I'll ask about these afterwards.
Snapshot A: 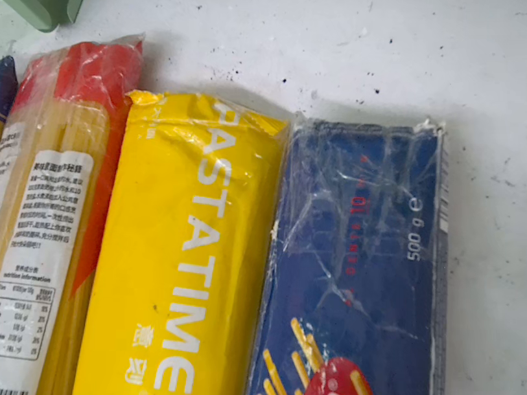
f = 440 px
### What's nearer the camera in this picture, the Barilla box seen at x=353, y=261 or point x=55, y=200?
Barilla box seen at x=353, y=261

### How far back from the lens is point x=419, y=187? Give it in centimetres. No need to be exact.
17

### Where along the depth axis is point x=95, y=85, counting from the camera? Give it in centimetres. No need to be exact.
24

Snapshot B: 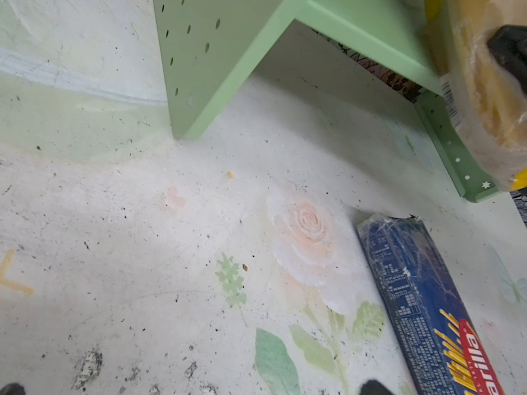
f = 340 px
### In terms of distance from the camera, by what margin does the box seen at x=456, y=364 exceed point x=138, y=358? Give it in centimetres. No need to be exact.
13

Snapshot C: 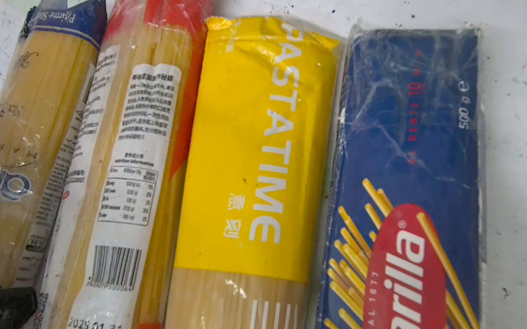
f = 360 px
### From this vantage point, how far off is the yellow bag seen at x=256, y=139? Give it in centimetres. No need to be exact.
20

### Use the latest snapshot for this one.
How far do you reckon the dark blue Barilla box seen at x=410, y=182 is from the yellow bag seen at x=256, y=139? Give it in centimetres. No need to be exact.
8

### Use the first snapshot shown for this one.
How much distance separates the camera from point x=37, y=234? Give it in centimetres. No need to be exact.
21

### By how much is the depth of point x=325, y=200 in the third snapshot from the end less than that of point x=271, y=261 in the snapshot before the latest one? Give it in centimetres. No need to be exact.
9

